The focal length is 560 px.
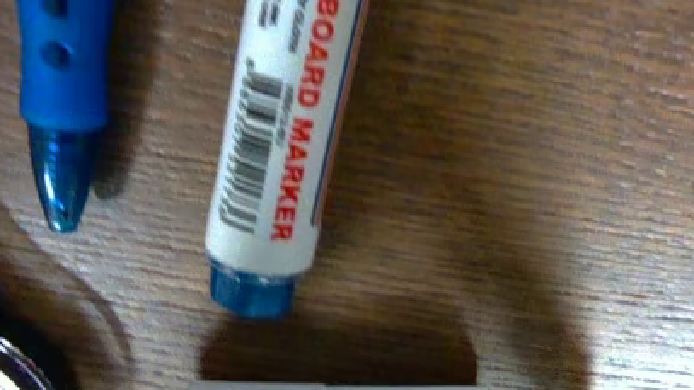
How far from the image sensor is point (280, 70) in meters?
0.070

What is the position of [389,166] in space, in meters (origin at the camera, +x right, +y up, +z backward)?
(0.007, 0.004, -0.088)

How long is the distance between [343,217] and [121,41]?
0.043 metres

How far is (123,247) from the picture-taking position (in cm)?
9.7

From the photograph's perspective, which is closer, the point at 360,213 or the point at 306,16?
the point at 306,16

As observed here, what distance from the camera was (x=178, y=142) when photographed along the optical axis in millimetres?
91

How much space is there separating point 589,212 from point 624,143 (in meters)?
0.012

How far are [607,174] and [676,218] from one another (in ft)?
0.046

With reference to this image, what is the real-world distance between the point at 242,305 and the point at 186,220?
2.1 centimetres

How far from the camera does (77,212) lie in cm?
8.8

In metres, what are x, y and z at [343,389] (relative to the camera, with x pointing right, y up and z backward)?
(-0.001, -0.033, -0.092)

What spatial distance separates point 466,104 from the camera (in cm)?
8.4

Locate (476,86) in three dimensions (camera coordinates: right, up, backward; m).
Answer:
(0.020, 0.016, -0.084)

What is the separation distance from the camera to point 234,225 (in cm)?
7.7

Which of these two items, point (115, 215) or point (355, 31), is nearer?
point (355, 31)

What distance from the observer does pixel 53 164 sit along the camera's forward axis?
0.274 feet

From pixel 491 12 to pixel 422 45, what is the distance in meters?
0.011

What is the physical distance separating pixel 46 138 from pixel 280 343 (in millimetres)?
49

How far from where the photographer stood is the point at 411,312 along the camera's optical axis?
0.310 feet

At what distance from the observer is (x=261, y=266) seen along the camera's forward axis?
7.8cm

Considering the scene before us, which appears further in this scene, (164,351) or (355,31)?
(164,351)
